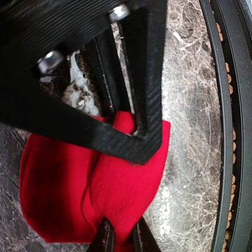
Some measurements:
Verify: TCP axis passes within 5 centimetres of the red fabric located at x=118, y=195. yes
